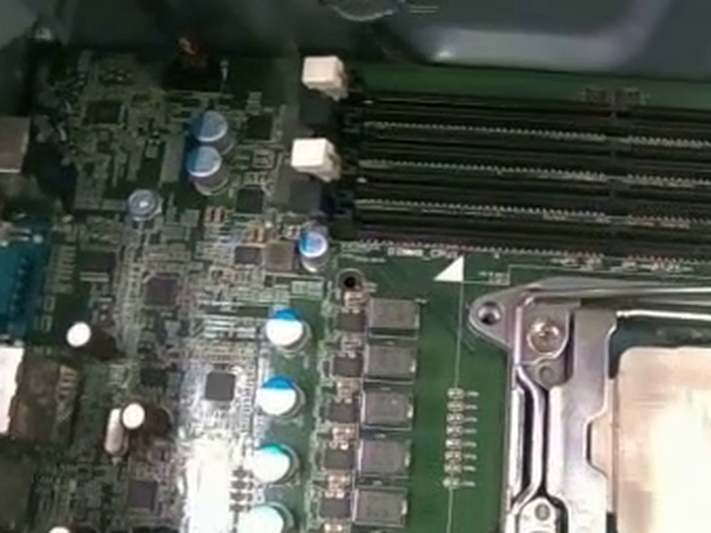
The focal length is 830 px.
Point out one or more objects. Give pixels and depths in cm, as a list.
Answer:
- cpu (709, 448): 16.9 cm
- green motherboard (405, 416): 18.0 cm

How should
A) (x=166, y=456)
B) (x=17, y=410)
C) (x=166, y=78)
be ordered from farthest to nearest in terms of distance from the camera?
1. (x=166, y=78)
2. (x=166, y=456)
3. (x=17, y=410)

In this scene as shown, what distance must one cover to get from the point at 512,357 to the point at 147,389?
83mm

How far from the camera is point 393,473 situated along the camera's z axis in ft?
0.581

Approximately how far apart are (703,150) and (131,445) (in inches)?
5.91

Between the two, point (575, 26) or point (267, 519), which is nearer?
point (267, 519)

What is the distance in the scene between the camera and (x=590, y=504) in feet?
0.556

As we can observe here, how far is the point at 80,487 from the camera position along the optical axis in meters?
0.187

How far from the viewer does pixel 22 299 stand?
0.197 metres

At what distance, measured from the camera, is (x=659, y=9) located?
18.2cm

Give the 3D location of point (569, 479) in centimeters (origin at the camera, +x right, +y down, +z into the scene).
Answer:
(4.6, 4.6, 17.2)

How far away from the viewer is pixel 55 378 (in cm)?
18.1

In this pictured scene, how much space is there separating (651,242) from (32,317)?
0.145m

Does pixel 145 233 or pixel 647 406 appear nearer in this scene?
pixel 647 406

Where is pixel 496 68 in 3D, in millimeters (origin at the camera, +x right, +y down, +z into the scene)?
(36, -50, 209)

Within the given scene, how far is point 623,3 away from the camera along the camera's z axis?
0.604 feet

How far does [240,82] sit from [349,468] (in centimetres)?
9.9

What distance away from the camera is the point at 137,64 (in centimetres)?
21.7
